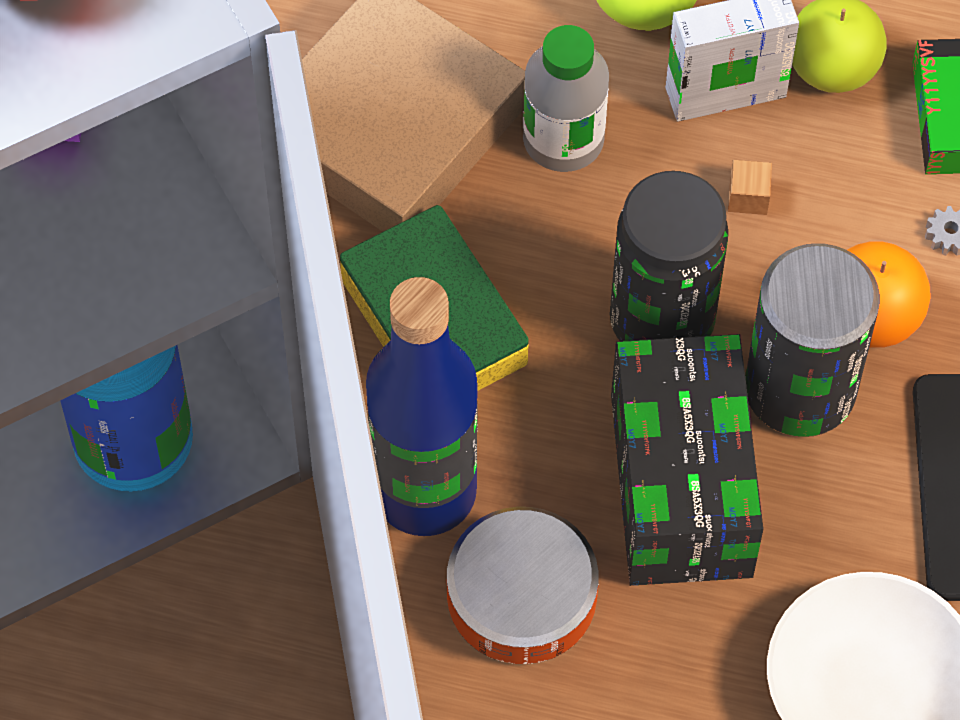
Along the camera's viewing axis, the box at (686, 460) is 174 cm out.
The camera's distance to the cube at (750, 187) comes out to 187 cm.
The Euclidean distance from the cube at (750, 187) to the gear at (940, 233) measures 12 cm.
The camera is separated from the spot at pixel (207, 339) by 184 cm.
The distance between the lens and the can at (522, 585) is 175 cm.
